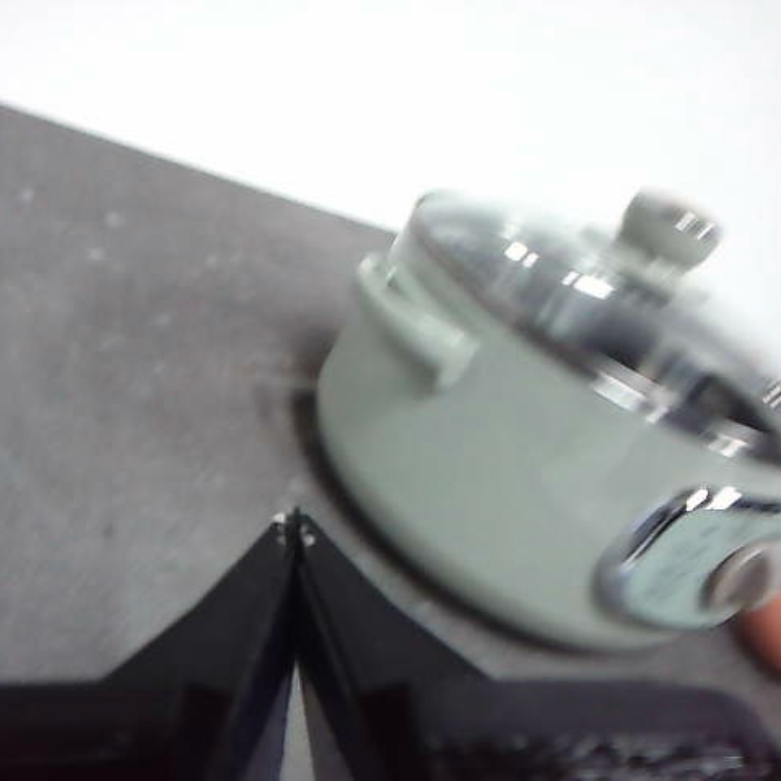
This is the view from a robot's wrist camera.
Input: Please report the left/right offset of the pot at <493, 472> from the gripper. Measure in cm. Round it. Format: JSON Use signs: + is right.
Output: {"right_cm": 9}
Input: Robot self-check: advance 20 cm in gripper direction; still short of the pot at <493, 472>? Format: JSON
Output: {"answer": false}
